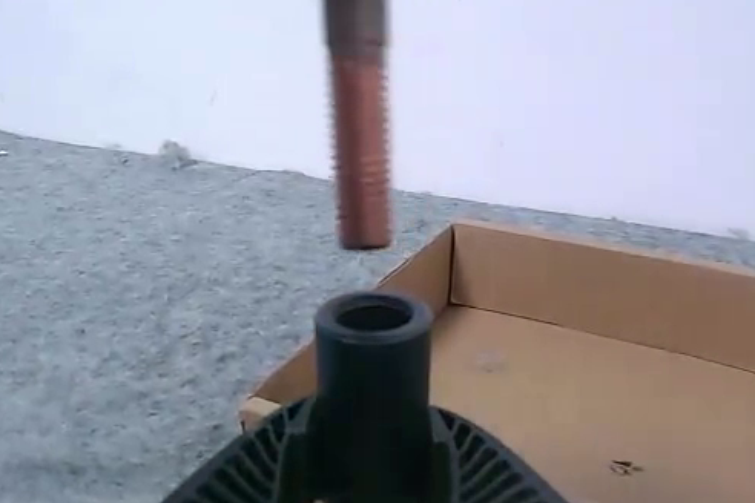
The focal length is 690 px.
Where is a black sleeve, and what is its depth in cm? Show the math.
Location: (372, 368)
Endpoints: (313, 408), (427, 408)
Size in pixels = 427 − 313 = 114 px
Actual size ≈ 2.0 cm
Distance = focal length × actual size / size in pixels = 690 × 2.0 / 114 = 12.1 cm
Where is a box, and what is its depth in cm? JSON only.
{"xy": [648, 307], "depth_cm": 30.7}
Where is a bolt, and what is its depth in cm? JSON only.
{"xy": [355, 109], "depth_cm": 9.9}
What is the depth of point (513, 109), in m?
0.50
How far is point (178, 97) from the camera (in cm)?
59.6
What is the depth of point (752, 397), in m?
0.29
